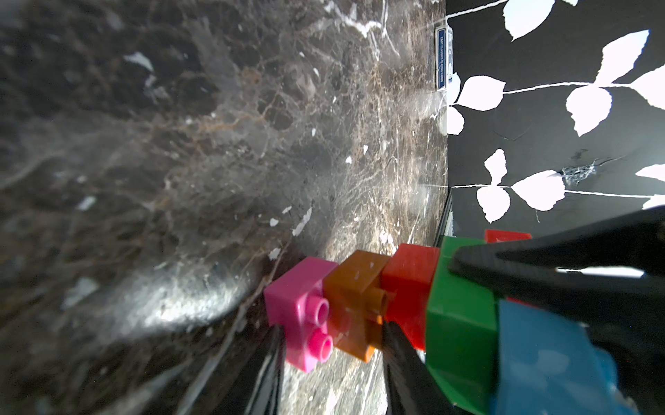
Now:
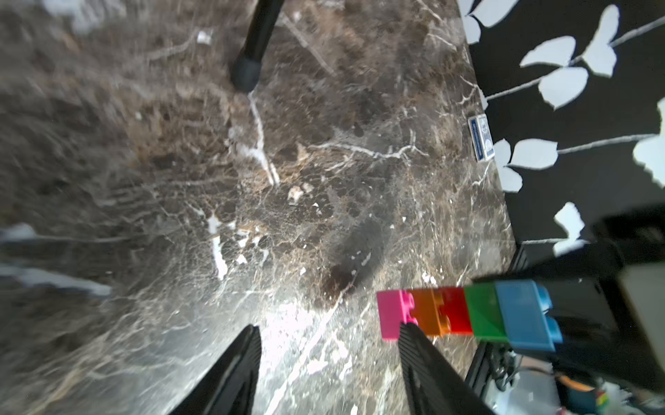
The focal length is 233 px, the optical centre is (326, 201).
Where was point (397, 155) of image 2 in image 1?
[363, 30]
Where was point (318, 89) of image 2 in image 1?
out of view
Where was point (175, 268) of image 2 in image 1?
out of view
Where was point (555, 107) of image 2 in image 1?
[513, 38]
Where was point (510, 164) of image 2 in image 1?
[456, 104]
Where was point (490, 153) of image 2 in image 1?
[449, 82]
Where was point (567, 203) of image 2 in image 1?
[498, 150]
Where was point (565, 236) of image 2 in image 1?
[489, 181]
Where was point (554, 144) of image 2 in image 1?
[502, 85]
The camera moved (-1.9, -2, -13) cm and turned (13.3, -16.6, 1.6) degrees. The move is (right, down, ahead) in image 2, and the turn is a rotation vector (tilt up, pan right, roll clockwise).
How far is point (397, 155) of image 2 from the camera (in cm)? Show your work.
Match in image 1: (363, 30)
Lens distortion: small, but non-square pixels can throw off triangulation
Depth by eye ≈ 30.4 cm
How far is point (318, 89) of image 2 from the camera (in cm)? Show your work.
Match in image 1: out of view, so can't triangulate
Depth by eye ≈ 22.7 cm
